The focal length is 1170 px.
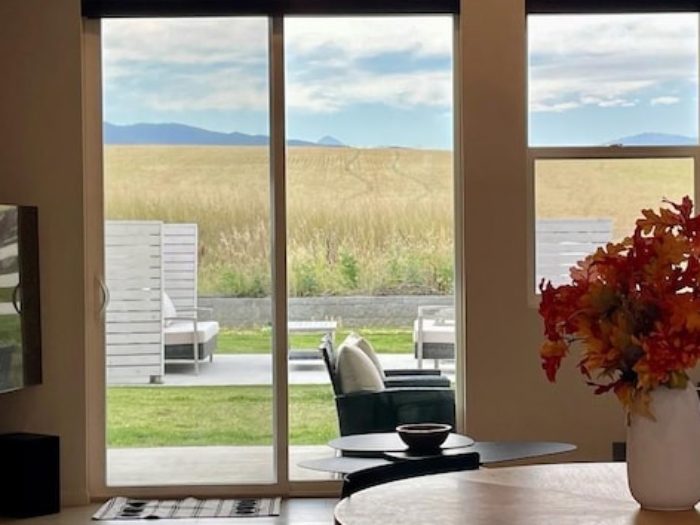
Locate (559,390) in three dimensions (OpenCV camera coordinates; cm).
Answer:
(115, 71, 639)

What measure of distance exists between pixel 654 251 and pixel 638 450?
401mm

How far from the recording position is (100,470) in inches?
256

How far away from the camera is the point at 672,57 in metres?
6.50

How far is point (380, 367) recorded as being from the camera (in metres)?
6.49

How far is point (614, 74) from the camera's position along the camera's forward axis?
21.4 feet

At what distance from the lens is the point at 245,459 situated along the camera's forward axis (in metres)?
6.53

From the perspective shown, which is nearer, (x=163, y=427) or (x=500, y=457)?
(x=500, y=457)

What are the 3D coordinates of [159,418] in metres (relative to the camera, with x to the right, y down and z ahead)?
(-1.06, 0.87, 6.54)

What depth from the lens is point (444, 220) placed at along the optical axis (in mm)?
6577

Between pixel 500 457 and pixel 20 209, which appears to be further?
pixel 20 209

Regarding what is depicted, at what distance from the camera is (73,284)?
6426 mm

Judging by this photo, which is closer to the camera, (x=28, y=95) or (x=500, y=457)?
(x=500, y=457)

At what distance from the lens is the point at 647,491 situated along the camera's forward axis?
2.22 meters

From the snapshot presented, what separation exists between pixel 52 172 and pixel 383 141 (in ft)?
5.97

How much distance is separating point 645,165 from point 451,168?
1084mm

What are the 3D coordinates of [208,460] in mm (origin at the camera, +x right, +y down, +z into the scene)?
(-787, 1101, 6533)

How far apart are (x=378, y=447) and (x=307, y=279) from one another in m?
1.79

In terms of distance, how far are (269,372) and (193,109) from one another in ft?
5.03

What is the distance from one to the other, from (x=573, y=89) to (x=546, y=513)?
4.62 metres

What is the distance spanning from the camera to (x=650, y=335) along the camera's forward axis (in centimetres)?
212
